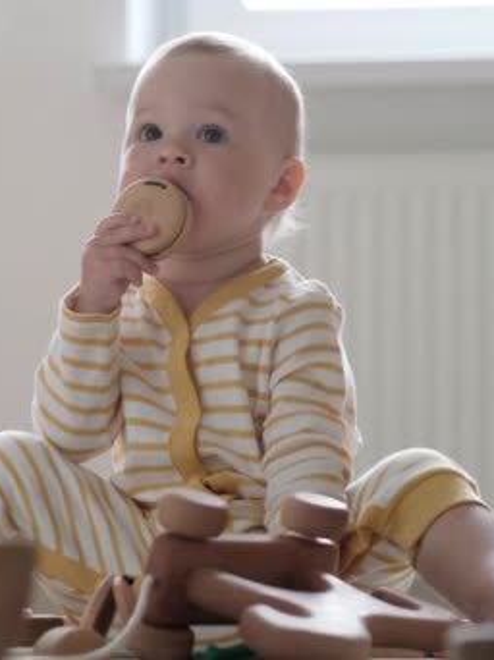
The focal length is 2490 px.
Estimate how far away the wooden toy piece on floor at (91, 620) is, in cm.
139.9
